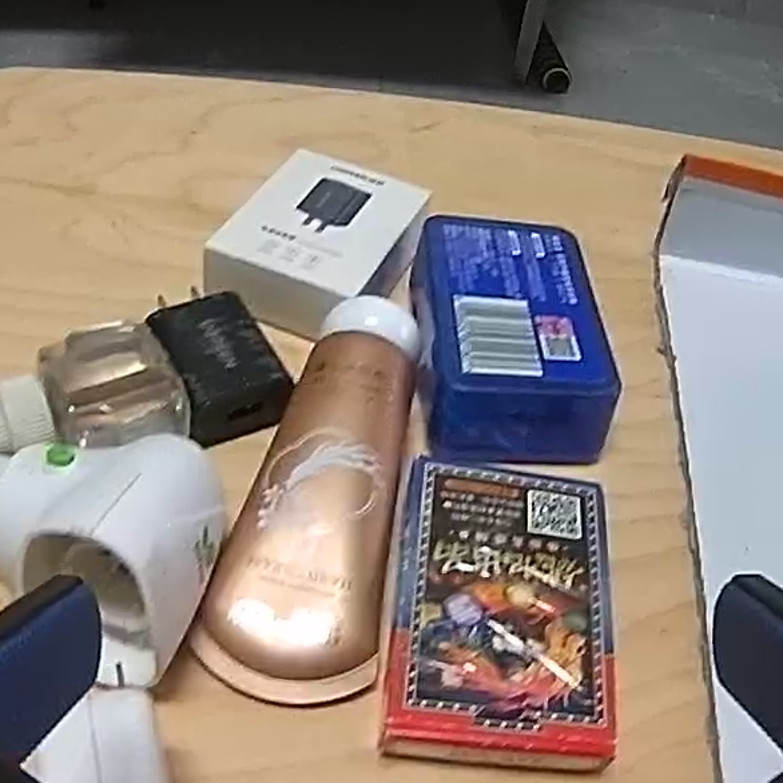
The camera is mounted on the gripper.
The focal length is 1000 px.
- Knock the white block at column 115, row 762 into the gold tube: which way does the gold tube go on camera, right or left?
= right
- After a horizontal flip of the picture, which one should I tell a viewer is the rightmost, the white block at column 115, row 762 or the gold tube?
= the white block
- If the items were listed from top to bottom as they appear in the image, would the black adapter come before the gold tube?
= yes
